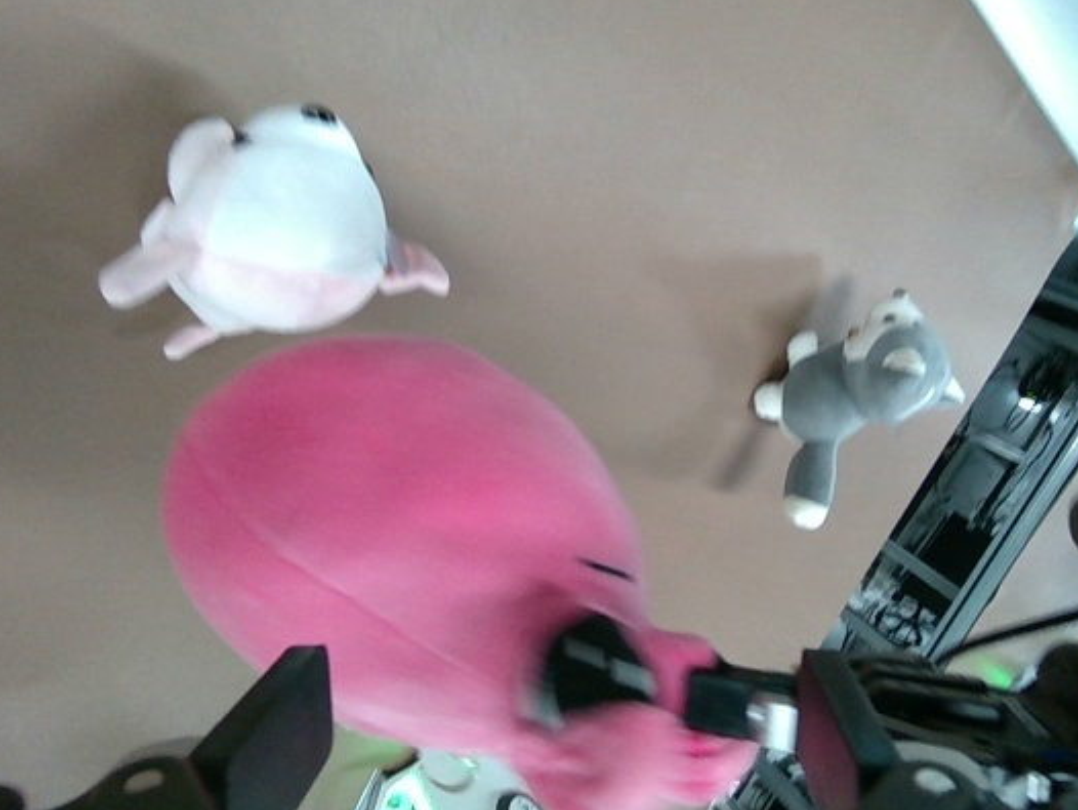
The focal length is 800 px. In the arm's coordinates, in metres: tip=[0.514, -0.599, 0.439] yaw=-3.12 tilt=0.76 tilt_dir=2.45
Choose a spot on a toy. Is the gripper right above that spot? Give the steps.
Toy: at (382, 530)
Spot straight below the gripper: (228, 271)
Gap right in the picture ≈ 0.004 m
Gap up in the picture ≈ -0.048 m
Picture right, in the arm's axes = (cos(yaw), sin(yaw)) = (cos(-3.12), sin(-3.12)) = (-1.000, -0.022)
Picture up, in the arm's axes = (-sin(yaw), cos(yaw)) = (0.022, -1.000)
Move = gap right × picture right + gap up × picture up = 0.004 × (-1.000, -0.022) + (-0.048) × (0.022, -1.000) = (-0.005, 0.048) m
Target = tip + move = (0.514, -0.599) + (-0.005, 0.048) = (0.509, -0.551) m
Length of the move = √((-0.005)² + 0.048²) = 0.048 m
Lined up (within 0.02 m)? 0.048 ≥ 0.02, so no
